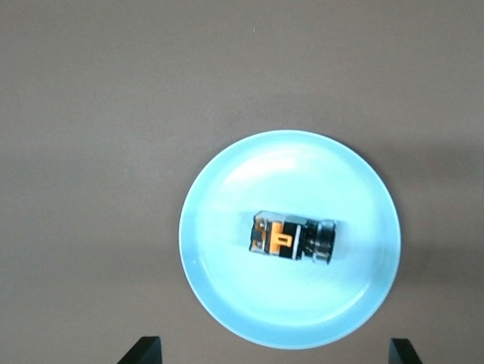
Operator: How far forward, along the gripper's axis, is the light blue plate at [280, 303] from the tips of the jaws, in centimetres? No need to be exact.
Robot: 17 centimetres
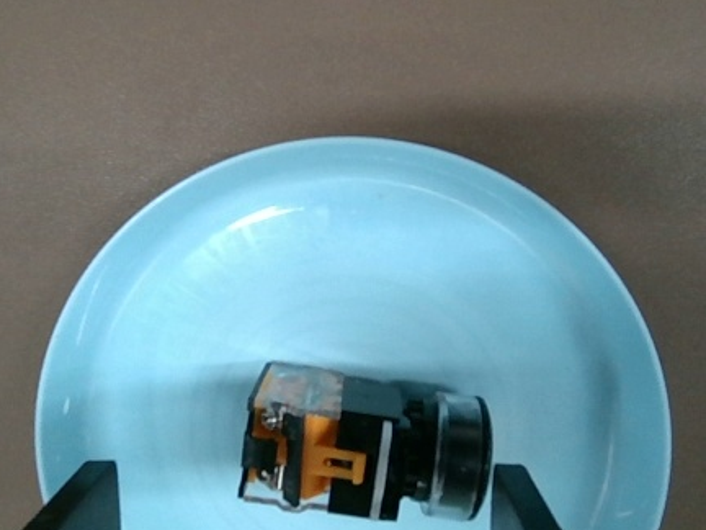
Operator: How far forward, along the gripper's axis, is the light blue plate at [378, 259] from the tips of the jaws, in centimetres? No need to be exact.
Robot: 3 centimetres
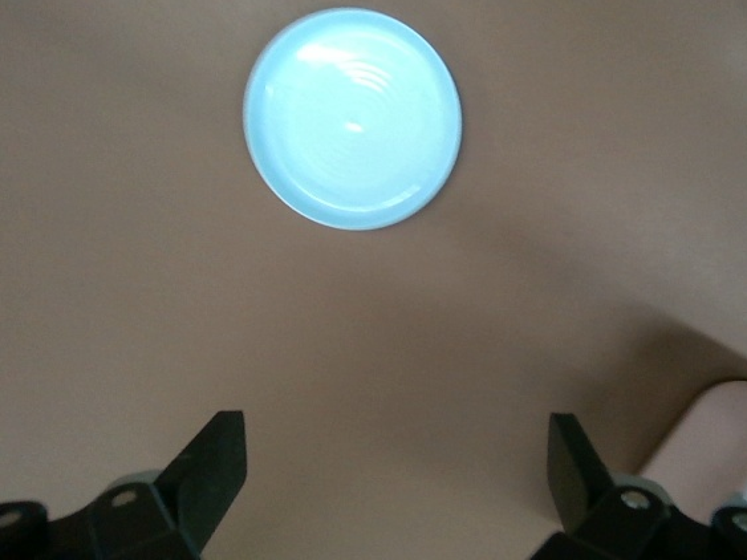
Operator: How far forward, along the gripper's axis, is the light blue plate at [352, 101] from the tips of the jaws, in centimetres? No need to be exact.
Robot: 30 centimetres
